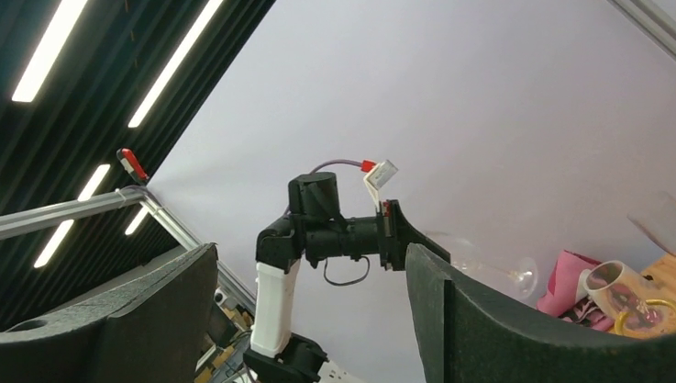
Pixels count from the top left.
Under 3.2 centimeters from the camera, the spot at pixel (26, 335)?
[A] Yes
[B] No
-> [B] No
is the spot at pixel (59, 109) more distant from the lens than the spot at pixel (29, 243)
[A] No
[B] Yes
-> [A] No
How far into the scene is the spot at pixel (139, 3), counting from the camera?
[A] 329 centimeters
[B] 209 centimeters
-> [B] 209 centimeters
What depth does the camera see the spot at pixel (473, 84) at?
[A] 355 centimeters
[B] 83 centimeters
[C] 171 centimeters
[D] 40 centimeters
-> [B] 83 centimeters
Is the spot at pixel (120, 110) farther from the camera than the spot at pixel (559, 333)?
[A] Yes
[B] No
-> [A] Yes
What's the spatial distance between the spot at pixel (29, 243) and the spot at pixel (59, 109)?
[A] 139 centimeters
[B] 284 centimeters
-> [A] 139 centimeters
